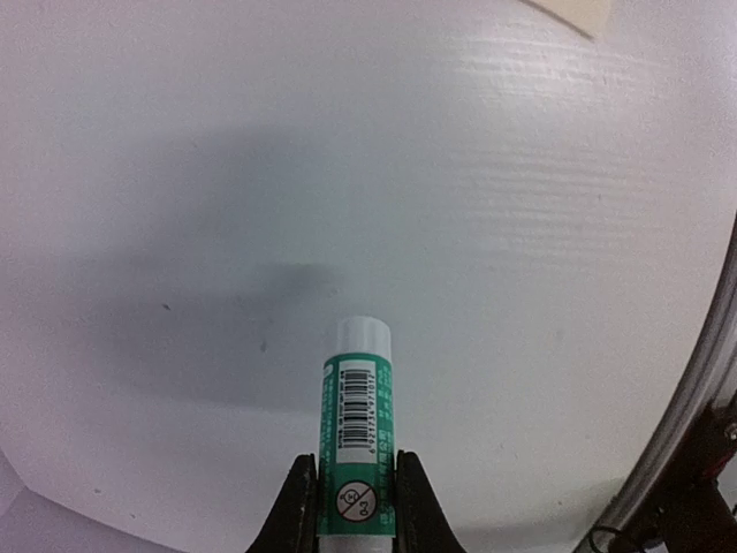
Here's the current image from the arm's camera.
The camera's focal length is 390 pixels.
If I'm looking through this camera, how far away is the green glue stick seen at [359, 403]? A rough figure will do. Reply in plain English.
It's about 9 centimeters away.
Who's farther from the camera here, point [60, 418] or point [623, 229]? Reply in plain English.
The more distant is point [60, 418].
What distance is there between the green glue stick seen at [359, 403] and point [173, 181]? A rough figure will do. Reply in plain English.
It comes to 15 centimeters.
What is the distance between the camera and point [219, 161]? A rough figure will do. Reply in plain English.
The depth is 17 centimeters.
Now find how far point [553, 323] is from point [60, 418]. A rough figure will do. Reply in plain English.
Approximately 41 centimeters.
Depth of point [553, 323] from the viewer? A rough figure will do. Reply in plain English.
About 19 centimeters.
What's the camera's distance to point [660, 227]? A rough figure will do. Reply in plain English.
16 centimeters or so.
